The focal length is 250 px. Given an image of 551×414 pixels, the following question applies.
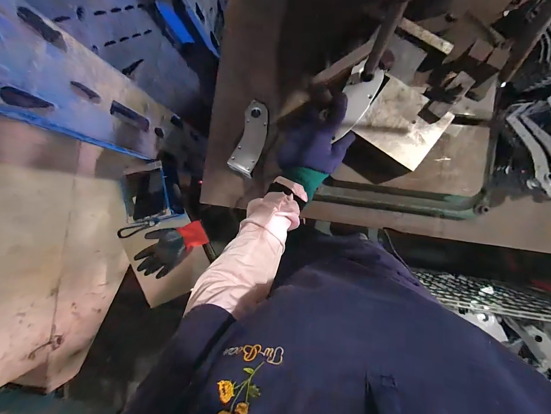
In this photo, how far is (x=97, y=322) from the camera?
2.572ft

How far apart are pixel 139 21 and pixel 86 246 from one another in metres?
0.639

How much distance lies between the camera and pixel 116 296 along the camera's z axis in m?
0.846

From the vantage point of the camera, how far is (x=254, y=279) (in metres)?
0.360

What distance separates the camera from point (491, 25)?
0.465 m

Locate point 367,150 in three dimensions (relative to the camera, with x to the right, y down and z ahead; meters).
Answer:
(0.184, -0.112, 0.508)

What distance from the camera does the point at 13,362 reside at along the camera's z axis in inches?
21.79

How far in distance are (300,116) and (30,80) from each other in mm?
404

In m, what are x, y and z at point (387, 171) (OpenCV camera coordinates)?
(0.227, -0.071, 0.516)

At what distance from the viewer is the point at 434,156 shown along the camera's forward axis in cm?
51.1

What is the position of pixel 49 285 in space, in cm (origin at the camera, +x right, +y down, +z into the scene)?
(-55.5, 19.3, 62.6)

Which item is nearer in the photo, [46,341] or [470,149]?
[470,149]

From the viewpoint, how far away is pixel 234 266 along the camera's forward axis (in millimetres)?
356

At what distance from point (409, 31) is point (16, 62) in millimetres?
622

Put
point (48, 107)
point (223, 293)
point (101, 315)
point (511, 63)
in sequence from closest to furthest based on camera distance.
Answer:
point (223, 293), point (48, 107), point (511, 63), point (101, 315)

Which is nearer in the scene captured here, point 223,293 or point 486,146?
point 223,293

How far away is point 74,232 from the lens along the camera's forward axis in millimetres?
694

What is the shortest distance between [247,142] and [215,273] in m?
0.352

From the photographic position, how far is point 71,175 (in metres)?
0.655

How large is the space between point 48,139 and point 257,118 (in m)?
0.472

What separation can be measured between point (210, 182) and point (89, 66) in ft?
1.027

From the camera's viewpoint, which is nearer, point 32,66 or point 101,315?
point 32,66

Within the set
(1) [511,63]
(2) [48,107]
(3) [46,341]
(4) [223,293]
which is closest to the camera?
(4) [223,293]
